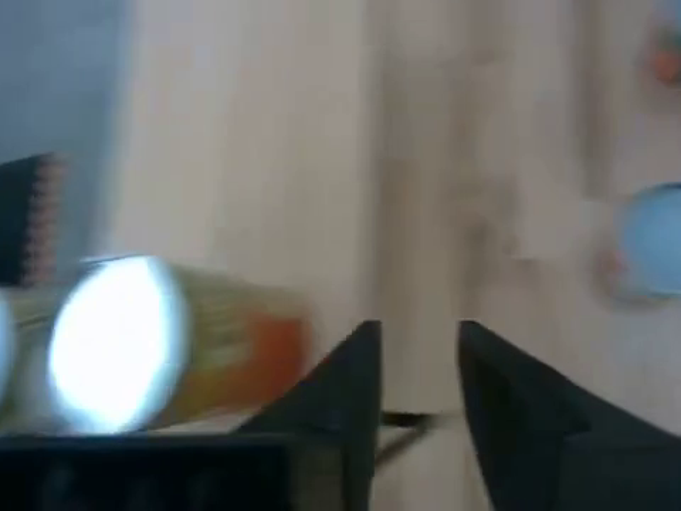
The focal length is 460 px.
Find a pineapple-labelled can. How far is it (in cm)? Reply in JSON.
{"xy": [180, 339], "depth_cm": 15.6}
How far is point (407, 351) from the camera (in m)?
0.374
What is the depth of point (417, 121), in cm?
40.5
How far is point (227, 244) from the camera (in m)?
0.270
